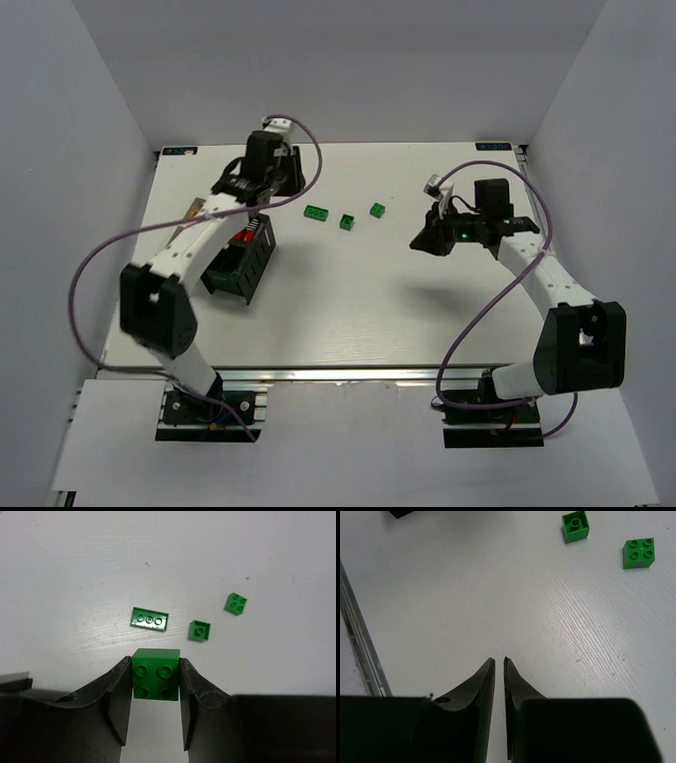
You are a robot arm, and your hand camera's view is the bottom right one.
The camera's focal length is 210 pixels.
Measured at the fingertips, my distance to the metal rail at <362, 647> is 35.8 cm.
